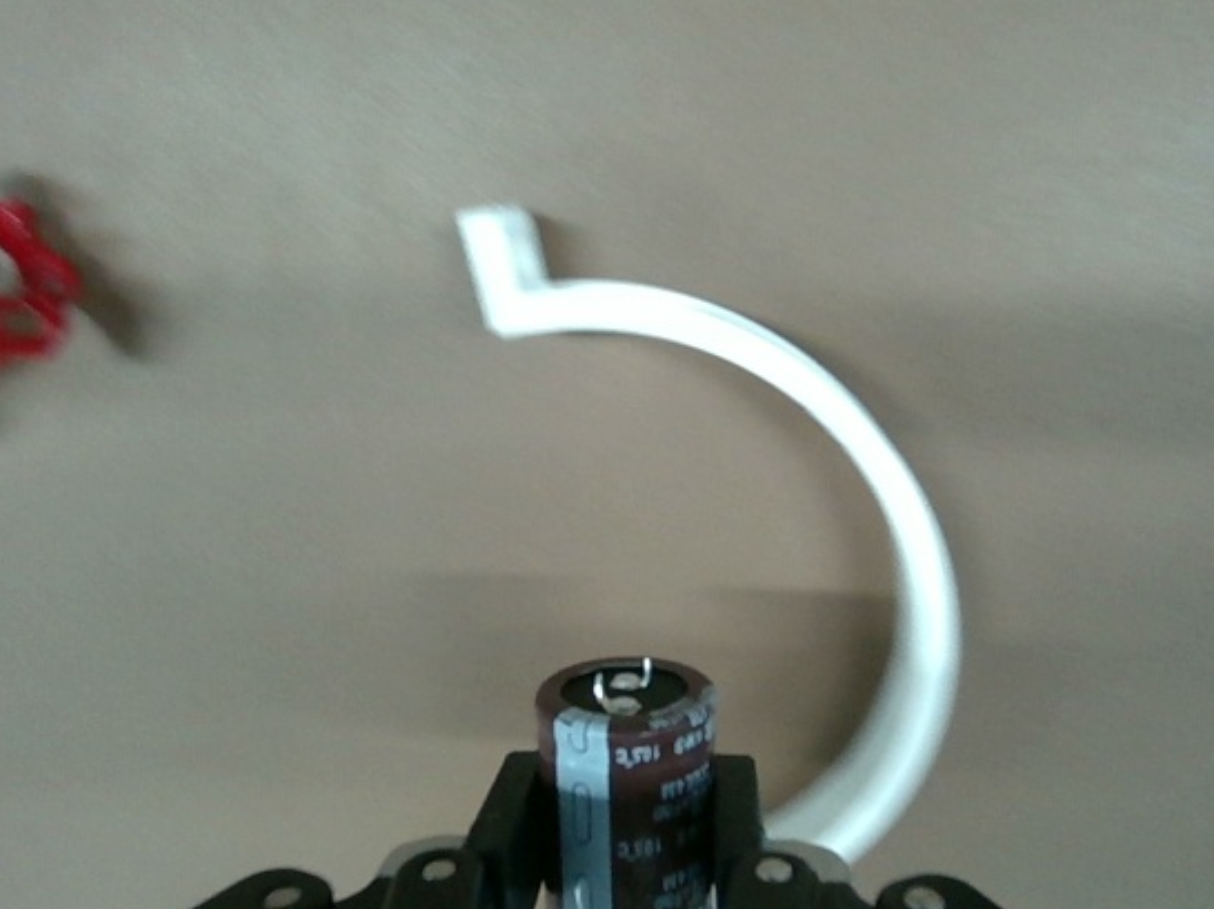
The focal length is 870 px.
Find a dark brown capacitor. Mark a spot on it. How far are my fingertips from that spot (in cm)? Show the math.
Where the fingertips would meet: at (626, 833), depth ≈ 16.4 cm
Dark brown capacitor: at (630, 821), depth ≈ 13.4 cm
Forward = object depth − fingertip depth = 13.4 − 16.4 = -3.0 cm
Right of the fingertips ≈ 0.2 cm
Down from the fingertips ≈ -1.3 cm
Straight-line distance = √(forward² + right² + down²) = √((-3.0)² + 0.2² + (-1.3)²) = 3.3 cm
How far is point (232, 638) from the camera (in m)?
0.24
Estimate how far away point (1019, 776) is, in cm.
22.6
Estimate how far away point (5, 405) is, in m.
0.23
